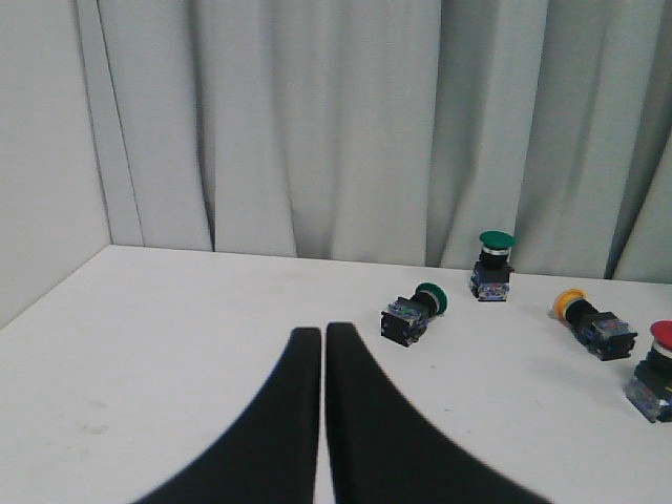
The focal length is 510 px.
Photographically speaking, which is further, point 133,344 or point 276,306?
point 276,306

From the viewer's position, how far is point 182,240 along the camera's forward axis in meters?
0.691

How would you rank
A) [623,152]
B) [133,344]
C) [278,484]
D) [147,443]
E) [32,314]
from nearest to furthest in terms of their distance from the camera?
1. [278,484]
2. [147,443]
3. [133,344]
4. [32,314]
5. [623,152]

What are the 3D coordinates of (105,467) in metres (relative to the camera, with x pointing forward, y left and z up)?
(0.358, 0.159, -0.165)

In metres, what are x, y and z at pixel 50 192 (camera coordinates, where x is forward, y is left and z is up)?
(0.571, 0.314, 0.040)

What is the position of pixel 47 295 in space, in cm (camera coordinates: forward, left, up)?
(57.0, 31.6, -7.3)

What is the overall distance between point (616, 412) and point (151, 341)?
0.414 metres

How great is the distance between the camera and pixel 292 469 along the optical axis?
64 millimetres

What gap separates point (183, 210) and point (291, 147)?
0.166 m

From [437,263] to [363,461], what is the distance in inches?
25.19

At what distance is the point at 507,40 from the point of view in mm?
536

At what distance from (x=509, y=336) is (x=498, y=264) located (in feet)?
0.283

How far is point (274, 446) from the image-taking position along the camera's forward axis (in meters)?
0.069

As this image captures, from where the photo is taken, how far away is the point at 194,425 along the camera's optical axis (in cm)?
39.6

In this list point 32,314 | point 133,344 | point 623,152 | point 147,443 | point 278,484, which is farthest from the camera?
point 623,152

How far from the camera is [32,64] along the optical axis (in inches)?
20.69

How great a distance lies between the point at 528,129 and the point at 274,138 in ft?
0.958

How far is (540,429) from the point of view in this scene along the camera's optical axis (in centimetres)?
40.3

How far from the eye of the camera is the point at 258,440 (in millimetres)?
71

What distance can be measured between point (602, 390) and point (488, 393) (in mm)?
101

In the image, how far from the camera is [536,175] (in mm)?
623

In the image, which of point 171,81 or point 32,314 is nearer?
point 32,314

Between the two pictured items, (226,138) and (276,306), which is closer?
(276,306)
